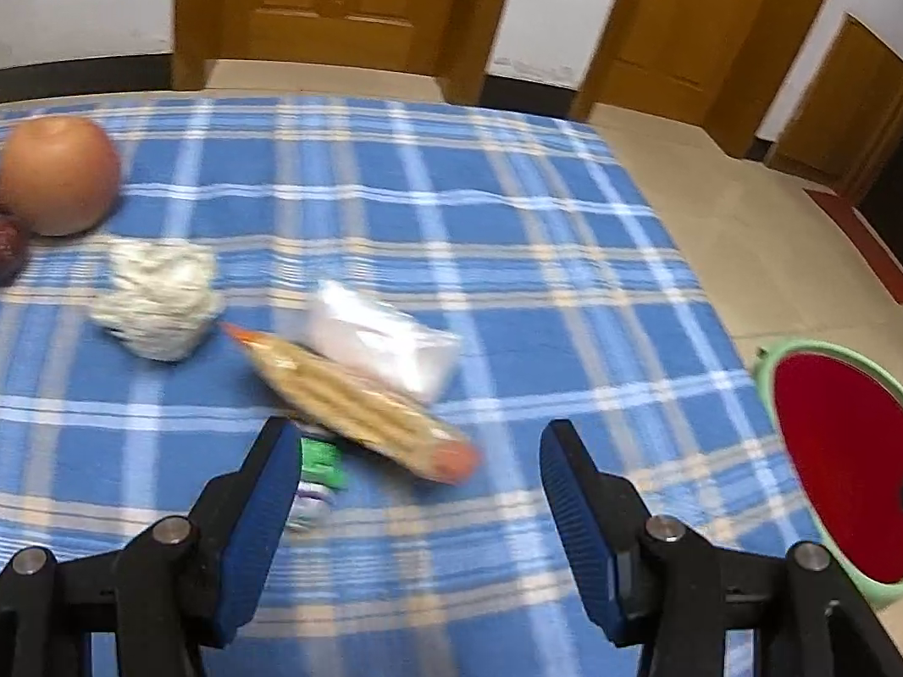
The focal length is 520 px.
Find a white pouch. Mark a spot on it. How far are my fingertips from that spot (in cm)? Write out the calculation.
Where the fingertips would meet: at (426, 430), depth ≈ 13.1 cm
White pouch: at (383, 341), depth ≈ 21.0 cm
Ahead = object depth - fingertip depth = 21.0 - 13.1 = 7.9 cm
Right of the fingertips ≈ -1.7 cm
Down from the fingertips ≈ -1.6 cm
Distance = sqrt(ahead^2 + right^2 + down^2) = sqrt(7.9^2 + (-1.7)^2 + (-1.6)^2) = 8.2 cm
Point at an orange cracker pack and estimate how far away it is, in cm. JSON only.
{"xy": [362, 404], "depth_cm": 17.9}
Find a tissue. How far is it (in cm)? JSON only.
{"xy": [160, 294], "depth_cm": 17.7}
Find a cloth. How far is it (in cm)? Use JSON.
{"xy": [434, 209], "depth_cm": 31.7}
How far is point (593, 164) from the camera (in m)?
0.399
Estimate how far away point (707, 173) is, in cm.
177.2
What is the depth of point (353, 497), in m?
0.190
